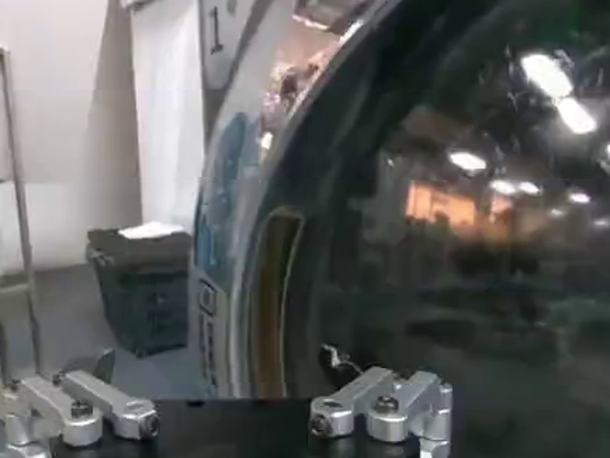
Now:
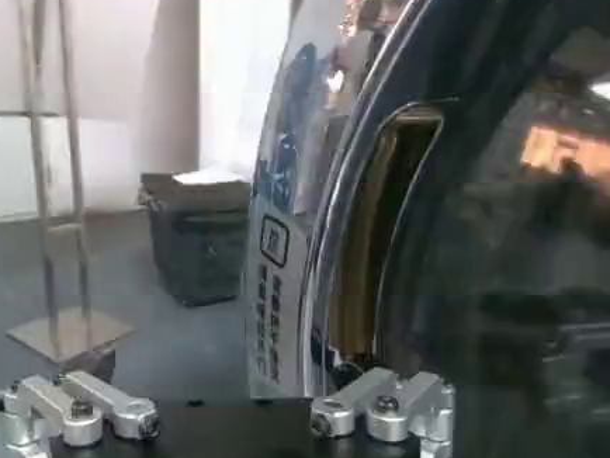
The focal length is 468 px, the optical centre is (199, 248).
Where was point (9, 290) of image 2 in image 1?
out of view
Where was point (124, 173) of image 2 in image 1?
[69, 229]
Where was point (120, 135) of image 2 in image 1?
[63, 192]
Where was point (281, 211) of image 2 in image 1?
[209, 276]
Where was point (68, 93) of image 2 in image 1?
[14, 161]
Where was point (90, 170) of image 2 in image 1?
[35, 228]
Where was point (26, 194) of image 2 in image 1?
out of view
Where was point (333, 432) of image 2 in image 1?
on the gripper
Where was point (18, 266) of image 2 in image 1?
out of view
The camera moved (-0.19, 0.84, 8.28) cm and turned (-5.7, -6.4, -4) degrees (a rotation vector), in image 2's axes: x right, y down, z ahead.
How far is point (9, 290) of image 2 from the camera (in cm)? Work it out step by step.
In image 1: out of view, so can't triangulate
Estimated depth ≈ 179.3 cm
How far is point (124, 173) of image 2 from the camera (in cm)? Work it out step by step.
In image 1: (69, 229)
Lens distortion: small
Corrected for the turn = (69, 229) rotated by (5.7, 6.4, 4) degrees = (126, 176)
Parallax in y = 176 − 173 = 3 px, too small to triangulate
Estimated depth ≈ 313.8 cm
